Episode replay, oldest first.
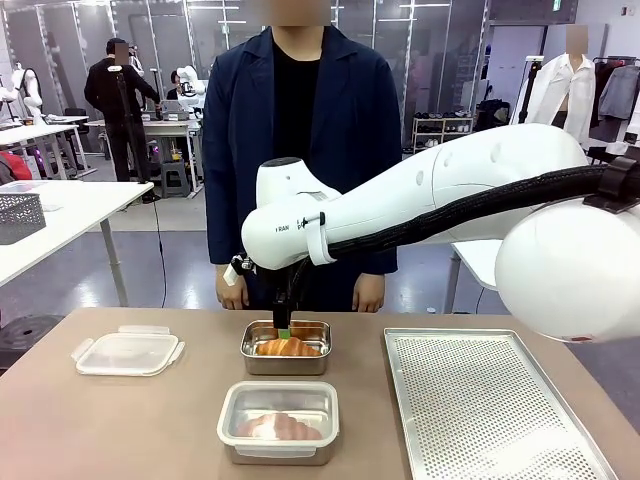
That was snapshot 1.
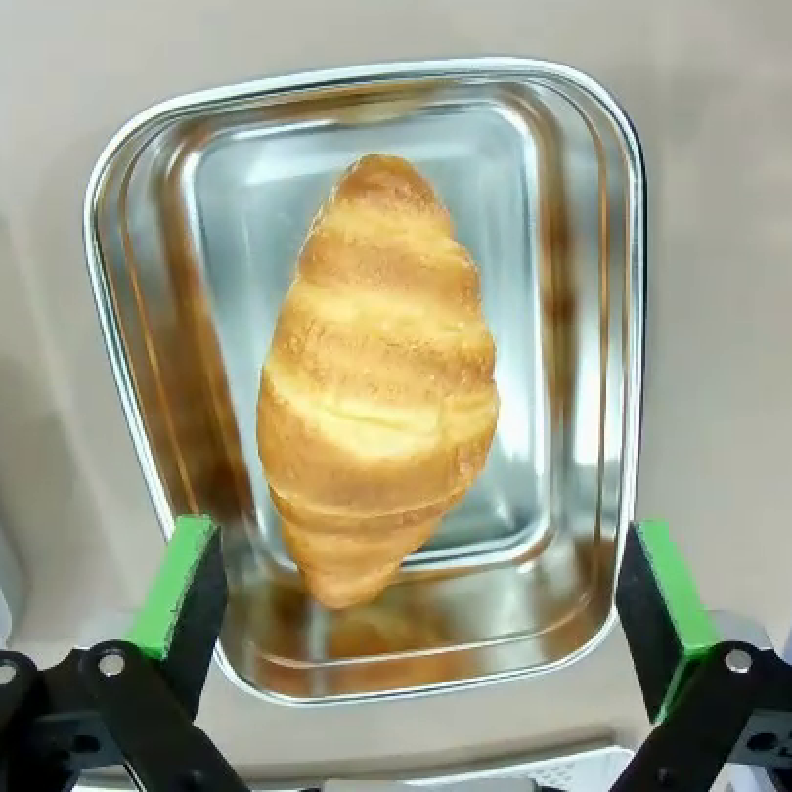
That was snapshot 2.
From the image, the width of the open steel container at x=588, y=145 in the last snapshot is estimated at 128 mm.
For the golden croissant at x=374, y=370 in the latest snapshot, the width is 63 mm.
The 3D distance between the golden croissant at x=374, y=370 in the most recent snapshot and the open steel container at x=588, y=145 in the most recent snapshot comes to 77 mm.
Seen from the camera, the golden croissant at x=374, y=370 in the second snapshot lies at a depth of 176 mm.
